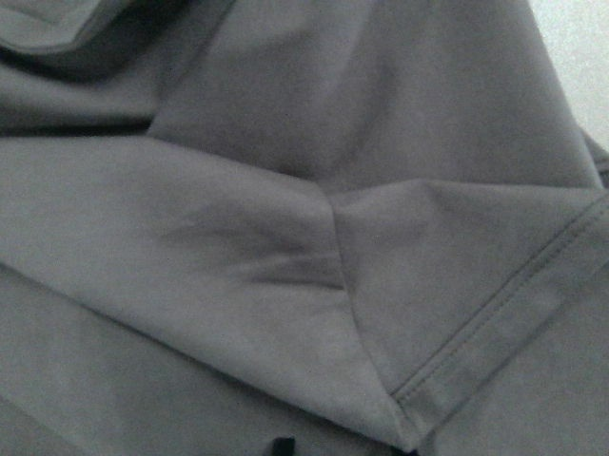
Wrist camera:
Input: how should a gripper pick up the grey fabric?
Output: pinch a raised fold gently and lift slowly so it doesn't snag or slip.
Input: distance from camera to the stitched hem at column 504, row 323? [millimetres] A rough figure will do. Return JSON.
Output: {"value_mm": 149}
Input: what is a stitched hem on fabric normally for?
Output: finishing the edge so it doesn't fray
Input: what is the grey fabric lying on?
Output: a pale, light-coloured surface
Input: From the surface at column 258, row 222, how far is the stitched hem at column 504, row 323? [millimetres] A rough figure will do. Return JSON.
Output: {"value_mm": 90}
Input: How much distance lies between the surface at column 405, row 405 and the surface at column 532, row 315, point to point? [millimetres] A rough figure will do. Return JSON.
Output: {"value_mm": 53}
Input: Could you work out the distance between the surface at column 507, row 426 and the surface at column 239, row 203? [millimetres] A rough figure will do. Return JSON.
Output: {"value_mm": 120}
